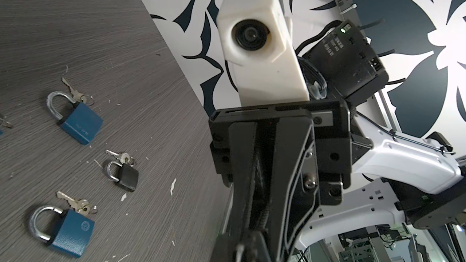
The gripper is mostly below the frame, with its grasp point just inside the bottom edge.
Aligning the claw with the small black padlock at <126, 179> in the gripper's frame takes 0.15 metres left and 0.15 metres down.
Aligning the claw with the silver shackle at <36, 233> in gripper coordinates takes 0.19 metres left and 0.12 metres down.
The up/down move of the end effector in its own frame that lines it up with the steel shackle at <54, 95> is 0.03 metres down.
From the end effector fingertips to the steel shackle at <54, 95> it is 0.32 metres.
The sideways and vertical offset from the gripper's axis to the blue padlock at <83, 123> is 0.20 metres left and 0.07 metres down.
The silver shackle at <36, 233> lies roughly 0.25 metres from the fingertips.
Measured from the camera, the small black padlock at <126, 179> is 0.35 metres away.
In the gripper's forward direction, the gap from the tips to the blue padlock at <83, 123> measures 0.22 metres.
